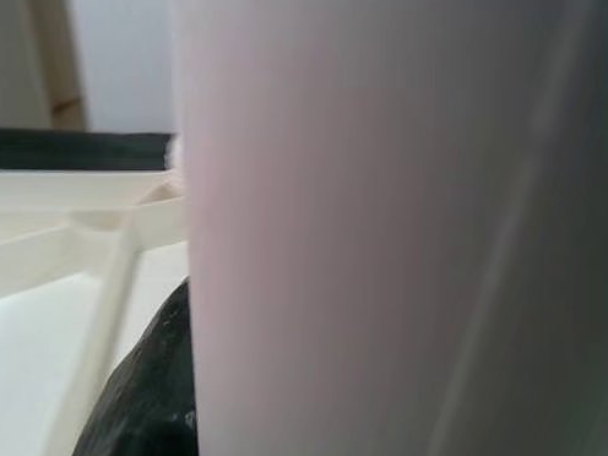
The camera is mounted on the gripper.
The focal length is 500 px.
1. depth of the surface at x=506, y=303
8.0 cm
2. From this vantage point, how far off is the surface at x=315, y=408?
7.0 cm
3. I need to know: is the surface at x=286, y=278 over 4 cm from the camera?
yes
4. In the actual world, the surface at x=468, y=251 is how far from the surface at x=286, y=278?
3.4 cm
5. So how far away from us is the surface at x=234, y=275 in this picture?
7.0 cm
